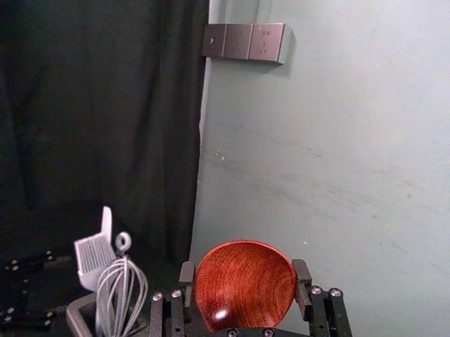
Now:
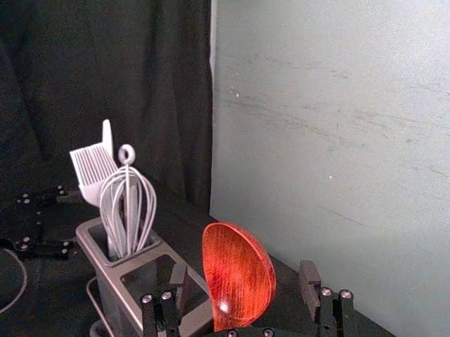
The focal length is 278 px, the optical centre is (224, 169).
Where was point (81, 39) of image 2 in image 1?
[82, 101]
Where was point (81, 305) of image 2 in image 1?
out of view
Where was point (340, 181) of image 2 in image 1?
[314, 248]
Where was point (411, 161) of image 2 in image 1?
[376, 236]
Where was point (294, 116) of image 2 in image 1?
[274, 184]
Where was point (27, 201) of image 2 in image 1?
[15, 267]
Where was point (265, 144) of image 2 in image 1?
[246, 206]
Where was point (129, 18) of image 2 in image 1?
[129, 86]
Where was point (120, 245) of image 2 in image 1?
[109, 329]
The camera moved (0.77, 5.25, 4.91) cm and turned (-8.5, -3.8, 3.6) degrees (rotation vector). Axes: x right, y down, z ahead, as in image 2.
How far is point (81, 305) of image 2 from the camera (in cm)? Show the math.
In image 1: out of view, so can't triangulate
Estimated depth: about 37.1 cm
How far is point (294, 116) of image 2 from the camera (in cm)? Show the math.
In image 1: (274, 184)
Lens distortion: small
Without the rotation = (274, 184) rotated by (8.5, 3.8, -3.6) degrees = (293, 139)
Disparity in y = 139 - 116 = 23 px
Pixels from centre = 139 - 169 = -30 px
Depth = (focal length * move down - pixels from centre * move ahead) / disparity = (278 * 5.25 - (-30) * 4.91) / 23 = (1459.5 - (-147.3)) / 23 = 1606.8 / 23 = 69.9 cm
